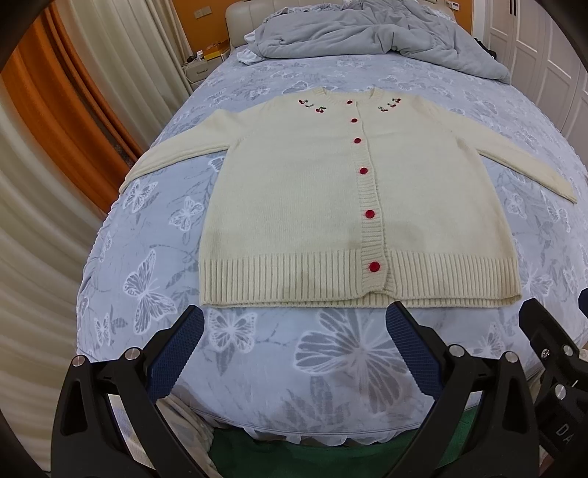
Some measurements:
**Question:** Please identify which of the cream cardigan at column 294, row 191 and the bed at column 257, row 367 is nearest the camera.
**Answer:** That would be the bed.

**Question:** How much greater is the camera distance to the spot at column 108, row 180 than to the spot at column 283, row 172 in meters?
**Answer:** Roughly 0.552 metres.

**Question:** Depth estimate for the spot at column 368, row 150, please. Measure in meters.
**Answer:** 0.369 metres.

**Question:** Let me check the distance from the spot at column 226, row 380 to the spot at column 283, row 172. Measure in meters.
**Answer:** It's about 0.327 metres.

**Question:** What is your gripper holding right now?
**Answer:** Your gripper isn't holding anything.

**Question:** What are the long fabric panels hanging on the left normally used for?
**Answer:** They are curtains, normally used to cover a window for privacy and to block light.

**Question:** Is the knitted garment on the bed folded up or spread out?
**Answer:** It is spread out flat with its sleeves stretched to the sides.

